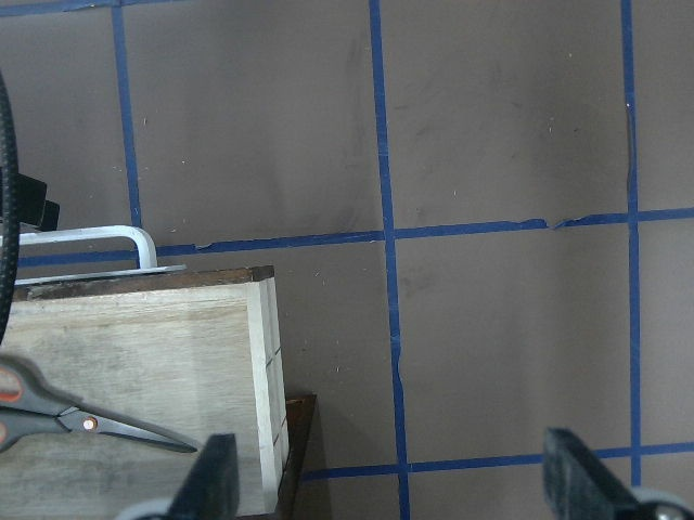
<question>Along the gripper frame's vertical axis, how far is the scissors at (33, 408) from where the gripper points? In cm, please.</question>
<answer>7.1 down</answer>
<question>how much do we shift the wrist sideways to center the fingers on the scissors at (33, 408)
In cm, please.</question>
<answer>24.5 left</answer>
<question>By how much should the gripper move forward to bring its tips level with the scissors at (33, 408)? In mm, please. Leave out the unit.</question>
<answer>197</answer>
